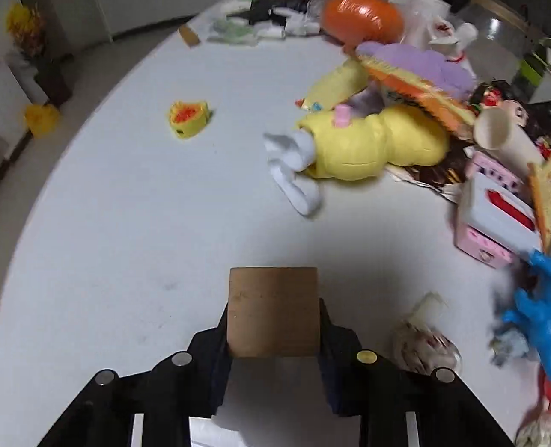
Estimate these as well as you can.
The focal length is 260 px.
Input: Tell me how far into the scene pixel (177,185) sits, measured from the camera. In inches, please.
Output: 6.7in
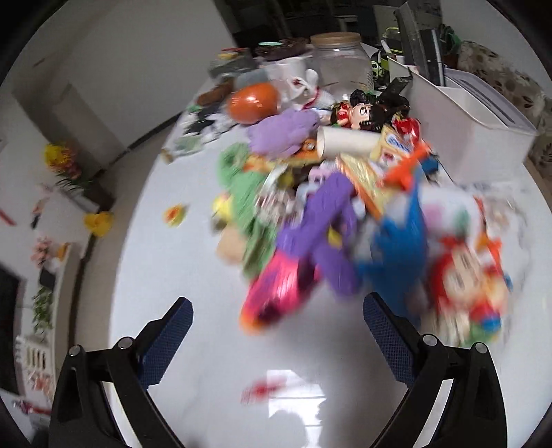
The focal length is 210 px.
Input: Tell me how far into the scene pixel (160,110) sits, measured from the camera. In inches, please.
Output: 93.0in
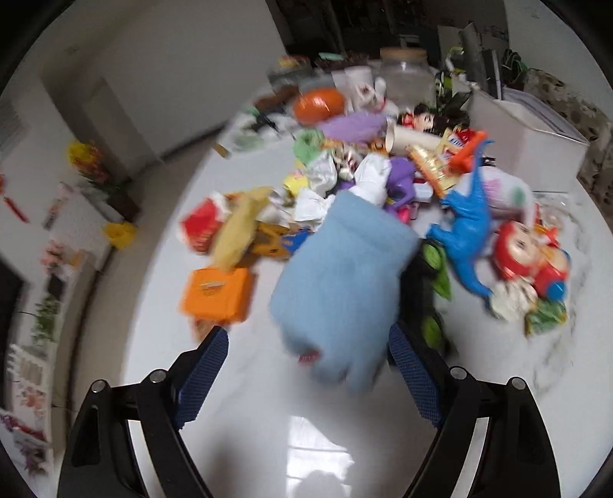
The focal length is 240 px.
Input: Tell me how far into the scene pixel (146,147) sits, measured from the camera. In inches, please.
Output: 106.0in
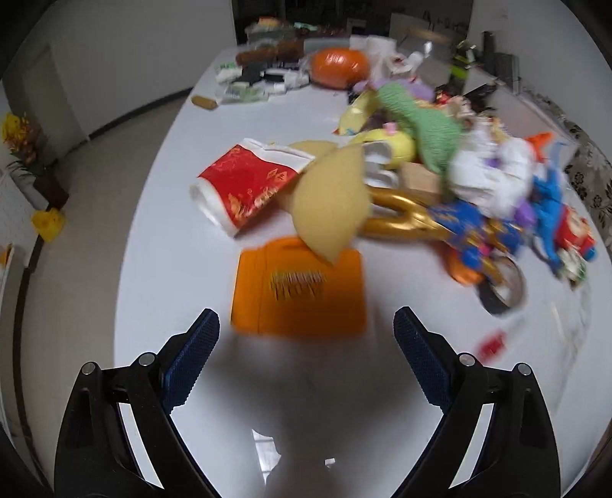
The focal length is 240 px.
Input: Tell me how far into the scene pixel (219,315) sits, measured from the camera. In inches, please.
Output: 6.2in
